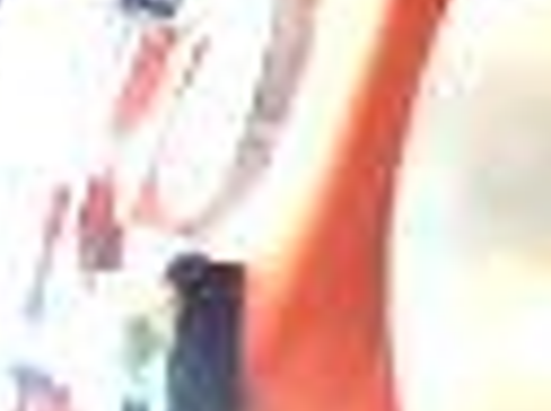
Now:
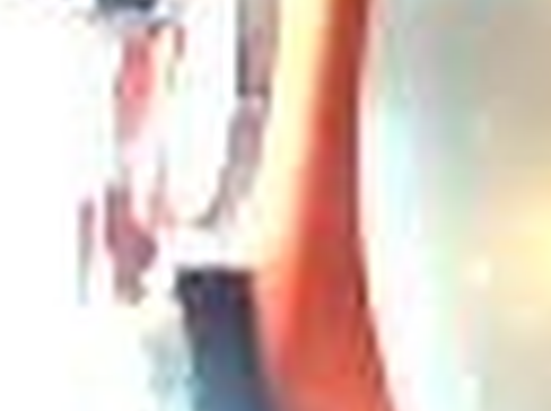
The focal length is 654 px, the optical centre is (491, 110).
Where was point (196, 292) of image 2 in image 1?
[190, 278]
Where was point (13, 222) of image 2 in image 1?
out of view
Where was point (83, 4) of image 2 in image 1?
out of view
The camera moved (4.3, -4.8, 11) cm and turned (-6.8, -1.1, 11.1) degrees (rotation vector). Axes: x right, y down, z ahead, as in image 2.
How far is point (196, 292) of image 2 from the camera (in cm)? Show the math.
Match in image 1: (190, 278)
Lens distortion: too large to triangulate
Depth ≈ 108.1 cm
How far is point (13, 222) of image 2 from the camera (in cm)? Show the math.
Match in image 1: out of view, so can't triangulate
Depth ≈ 440.2 cm
